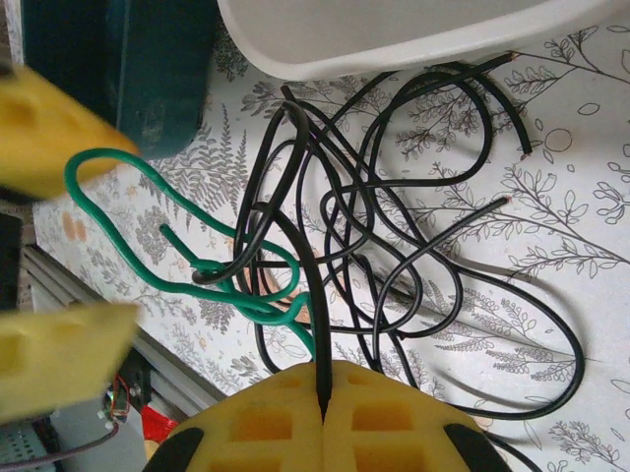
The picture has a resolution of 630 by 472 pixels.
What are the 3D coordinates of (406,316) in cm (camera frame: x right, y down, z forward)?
(4.4, 4.0, 19.2)

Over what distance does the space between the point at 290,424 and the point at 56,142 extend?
10.8cm

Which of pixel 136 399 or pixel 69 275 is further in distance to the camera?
pixel 69 275

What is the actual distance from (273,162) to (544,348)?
0.580ft

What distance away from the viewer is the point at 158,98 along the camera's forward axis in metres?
0.24

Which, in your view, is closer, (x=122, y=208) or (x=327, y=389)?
(x=327, y=389)

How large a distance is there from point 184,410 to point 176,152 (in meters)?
0.26

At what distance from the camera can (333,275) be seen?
0.736 ft

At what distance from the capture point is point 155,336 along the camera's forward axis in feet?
1.30

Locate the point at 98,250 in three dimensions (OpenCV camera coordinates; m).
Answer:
(-0.257, 0.017, 0.447)

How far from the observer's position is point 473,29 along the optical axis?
10.1 cm

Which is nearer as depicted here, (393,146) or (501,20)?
(501,20)

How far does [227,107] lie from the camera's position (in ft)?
0.86

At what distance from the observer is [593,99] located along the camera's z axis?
0.452ft

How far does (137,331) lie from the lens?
425 millimetres

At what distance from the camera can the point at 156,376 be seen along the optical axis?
41.2cm

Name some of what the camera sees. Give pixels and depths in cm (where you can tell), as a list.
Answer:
- table (570, 118): 14.3 cm
- teal tray (108, 69): 33.8 cm
- black cable (323, 338)

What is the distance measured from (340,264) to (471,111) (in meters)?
0.11
